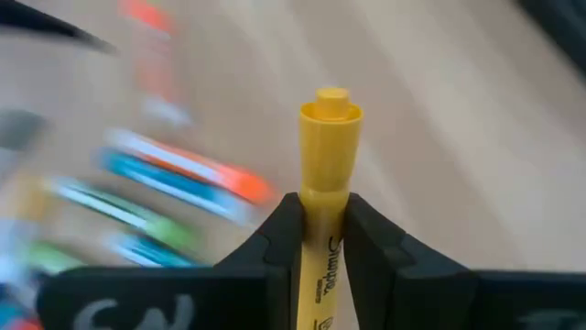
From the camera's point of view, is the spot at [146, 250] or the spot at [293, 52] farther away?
spot at [293, 52]
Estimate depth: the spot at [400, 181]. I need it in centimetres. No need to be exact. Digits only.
21
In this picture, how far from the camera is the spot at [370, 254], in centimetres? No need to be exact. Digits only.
7
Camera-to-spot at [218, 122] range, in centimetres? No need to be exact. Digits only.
25
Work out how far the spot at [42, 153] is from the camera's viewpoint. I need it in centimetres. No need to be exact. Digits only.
27
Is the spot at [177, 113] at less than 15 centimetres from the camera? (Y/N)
N
